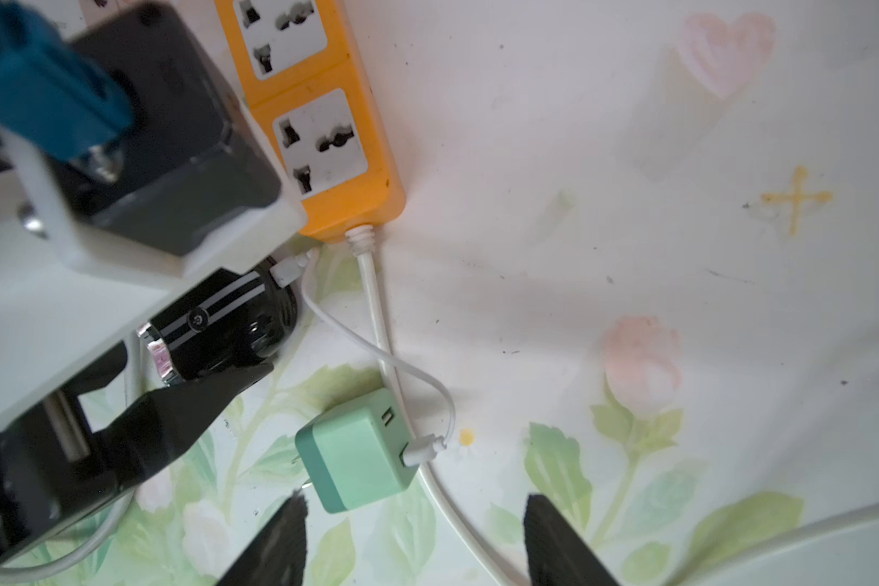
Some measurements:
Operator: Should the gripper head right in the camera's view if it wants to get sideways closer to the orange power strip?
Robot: No
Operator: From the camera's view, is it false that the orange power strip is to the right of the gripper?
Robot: Yes
